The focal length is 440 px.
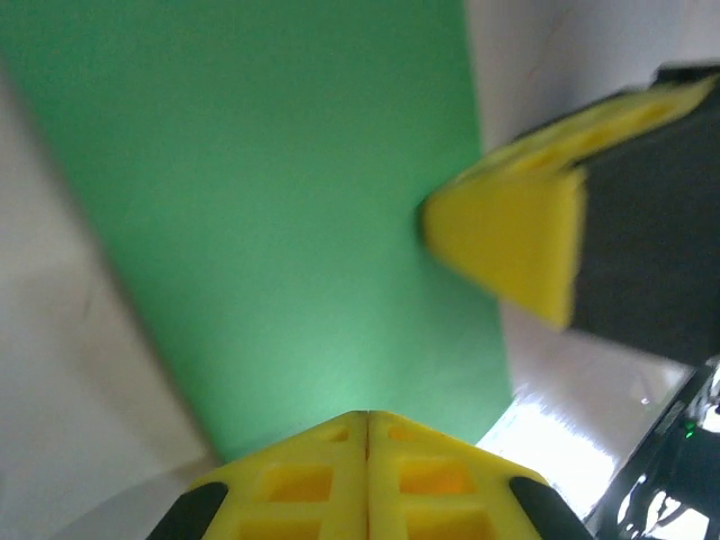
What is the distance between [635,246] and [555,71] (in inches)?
3.13

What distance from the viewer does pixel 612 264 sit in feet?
0.291

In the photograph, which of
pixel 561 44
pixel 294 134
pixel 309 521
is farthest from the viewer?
pixel 561 44

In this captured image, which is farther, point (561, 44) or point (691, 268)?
point (561, 44)

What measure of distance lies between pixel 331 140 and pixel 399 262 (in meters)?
0.037

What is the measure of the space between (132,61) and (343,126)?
0.041 m

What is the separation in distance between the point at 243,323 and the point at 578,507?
25.7cm

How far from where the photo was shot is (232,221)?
83mm

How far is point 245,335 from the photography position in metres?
0.090

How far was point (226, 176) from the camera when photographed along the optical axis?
80mm

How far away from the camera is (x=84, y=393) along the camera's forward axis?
7.3 cm

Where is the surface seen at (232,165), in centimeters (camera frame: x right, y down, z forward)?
(-2.3, -1.9, 8.0)

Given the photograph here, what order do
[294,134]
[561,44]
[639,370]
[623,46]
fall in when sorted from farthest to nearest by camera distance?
1. [639,370]
2. [623,46]
3. [561,44]
4. [294,134]

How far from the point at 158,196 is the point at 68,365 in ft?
0.101

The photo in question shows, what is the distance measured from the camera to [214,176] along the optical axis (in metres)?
0.079

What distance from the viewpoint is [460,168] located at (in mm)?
121

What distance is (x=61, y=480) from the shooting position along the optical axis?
74 mm

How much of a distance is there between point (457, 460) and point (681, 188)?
0.213ft

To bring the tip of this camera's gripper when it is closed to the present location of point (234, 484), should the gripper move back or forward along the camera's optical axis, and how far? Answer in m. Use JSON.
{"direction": "back", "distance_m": 0.029}

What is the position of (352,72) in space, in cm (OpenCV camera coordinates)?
(-0.2, -4.1, 9.2)

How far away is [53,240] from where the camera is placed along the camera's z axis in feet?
0.215

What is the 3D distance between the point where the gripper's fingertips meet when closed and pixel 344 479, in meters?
0.029

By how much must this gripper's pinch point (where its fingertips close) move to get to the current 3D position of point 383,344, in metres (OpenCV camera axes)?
(0.004, -0.015, 0.023)

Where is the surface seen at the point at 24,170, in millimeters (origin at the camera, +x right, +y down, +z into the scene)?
(-47, -14, 62)

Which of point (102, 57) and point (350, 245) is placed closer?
point (102, 57)

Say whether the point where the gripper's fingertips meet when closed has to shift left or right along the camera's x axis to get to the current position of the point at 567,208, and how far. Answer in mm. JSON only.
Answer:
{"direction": "right", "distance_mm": 38}
